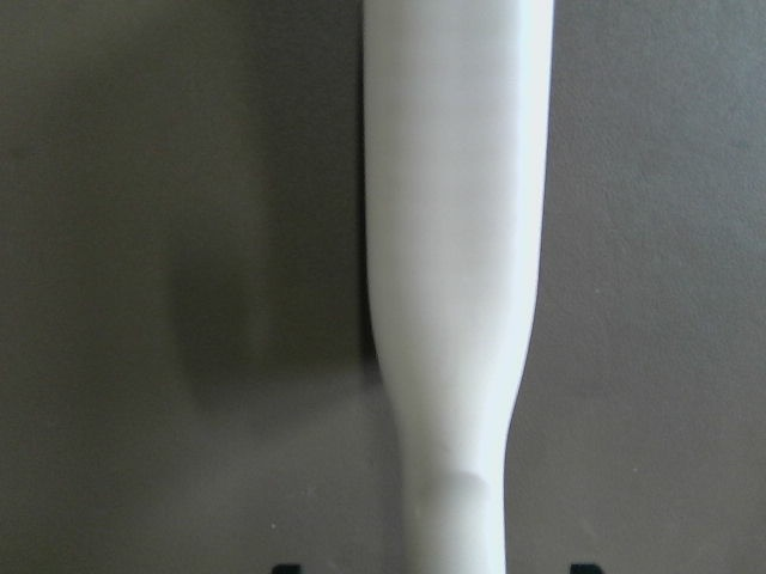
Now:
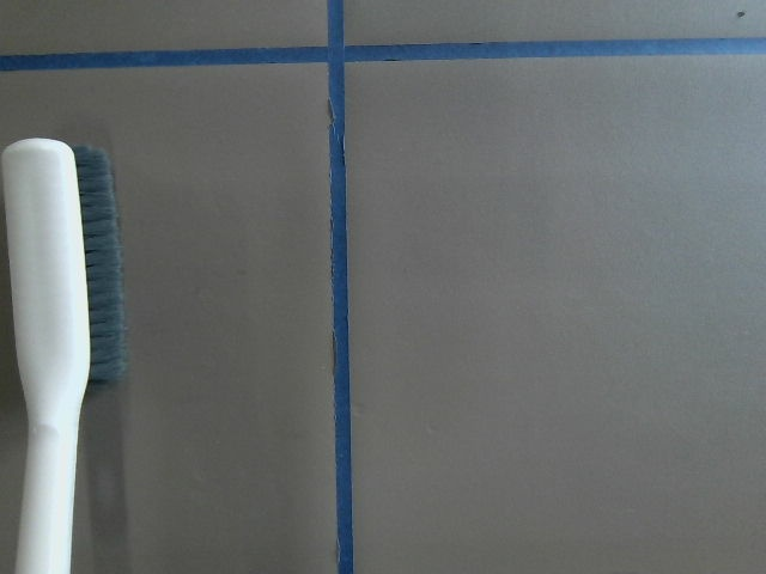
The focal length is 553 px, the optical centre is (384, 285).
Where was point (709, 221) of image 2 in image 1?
out of view
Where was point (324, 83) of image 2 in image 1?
out of view
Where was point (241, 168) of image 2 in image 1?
out of view
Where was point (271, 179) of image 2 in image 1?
out of view
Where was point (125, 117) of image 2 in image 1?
out of view
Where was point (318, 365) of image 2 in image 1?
out of view
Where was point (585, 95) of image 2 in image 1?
out of view
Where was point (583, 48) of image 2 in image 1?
out of view
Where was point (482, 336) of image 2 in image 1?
out of view
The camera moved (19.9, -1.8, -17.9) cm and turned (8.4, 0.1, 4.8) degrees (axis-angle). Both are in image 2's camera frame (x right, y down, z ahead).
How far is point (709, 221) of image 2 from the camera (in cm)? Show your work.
Match in image 1: out of view, so can't triangulate
Estimated depth ≈ 35.5 cm
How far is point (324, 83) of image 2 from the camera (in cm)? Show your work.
Match in image 1: out of view, so can't triangulate
Estimated depth ≈ 35.4 cm
